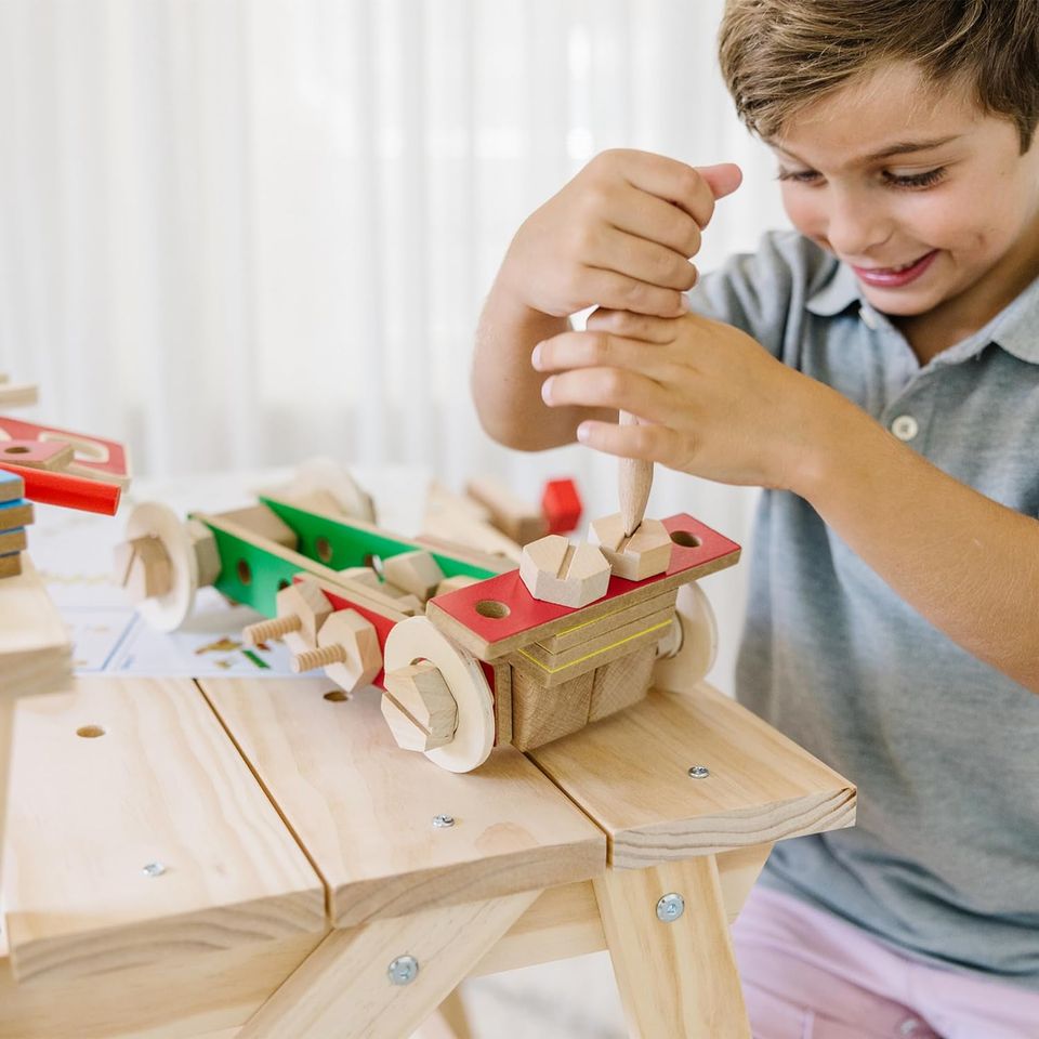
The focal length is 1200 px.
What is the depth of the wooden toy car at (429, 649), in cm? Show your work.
Edges: (131, 595), (715, 622)
True span ≈ 29.3 cm
Apparent span = √((715 − 131)² + (622 − 595)²) = 585 px
Distance from the camera = focal length × true span ÷ apparent span = 1200 × 29.3 ÷ 585 = 60.1 cm
